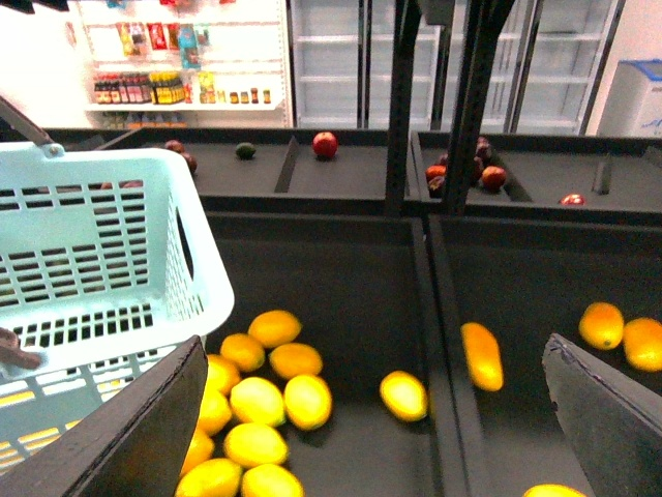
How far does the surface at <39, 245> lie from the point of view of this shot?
0.470 m
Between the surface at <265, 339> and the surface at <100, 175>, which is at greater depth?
the surface at <265, 339>
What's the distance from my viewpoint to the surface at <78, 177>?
0.446 m
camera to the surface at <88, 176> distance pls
0.449 m
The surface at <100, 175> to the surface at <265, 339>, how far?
0.312 m
